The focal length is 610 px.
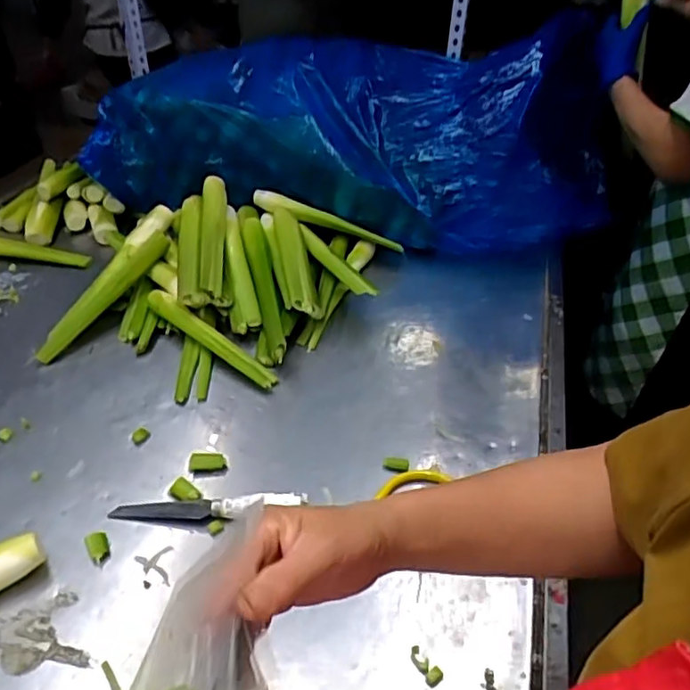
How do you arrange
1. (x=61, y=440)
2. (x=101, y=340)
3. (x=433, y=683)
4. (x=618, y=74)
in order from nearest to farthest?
(x=433, y=683), (x=61, y=440), (x=101, y=340), (x=618, y=74)

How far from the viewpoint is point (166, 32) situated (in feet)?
6.640

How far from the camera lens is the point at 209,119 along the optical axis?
0.989m

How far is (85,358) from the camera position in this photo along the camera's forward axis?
86.0cm

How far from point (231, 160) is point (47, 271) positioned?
14.28 inches

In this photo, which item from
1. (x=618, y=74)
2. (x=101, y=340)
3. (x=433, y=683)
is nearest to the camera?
(x=433, y=683)

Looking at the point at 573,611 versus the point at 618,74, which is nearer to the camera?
the point at 573,611

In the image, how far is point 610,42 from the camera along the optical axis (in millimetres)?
966

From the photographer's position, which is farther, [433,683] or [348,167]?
[348,167]

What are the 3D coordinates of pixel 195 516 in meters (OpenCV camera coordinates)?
(-0.159, 0.183, 0.649)

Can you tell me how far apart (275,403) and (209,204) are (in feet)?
1.353

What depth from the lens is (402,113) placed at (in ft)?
3.213

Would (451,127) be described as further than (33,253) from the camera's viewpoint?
No

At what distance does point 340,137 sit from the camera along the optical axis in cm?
97.6

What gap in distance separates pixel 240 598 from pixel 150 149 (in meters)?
0.912

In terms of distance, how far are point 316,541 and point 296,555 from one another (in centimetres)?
1.4

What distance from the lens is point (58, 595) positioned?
1.909 ft

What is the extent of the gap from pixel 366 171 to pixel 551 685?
0.735 metres

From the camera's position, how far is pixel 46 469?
0.709m

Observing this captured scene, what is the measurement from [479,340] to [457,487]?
18.83 inches

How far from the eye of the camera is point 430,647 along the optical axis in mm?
540

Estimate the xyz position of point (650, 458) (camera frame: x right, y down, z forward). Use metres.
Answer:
(0.177, 0.066, 0.356)

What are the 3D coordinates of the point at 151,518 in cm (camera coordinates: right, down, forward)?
(-20.9, 18.6, 65.3)
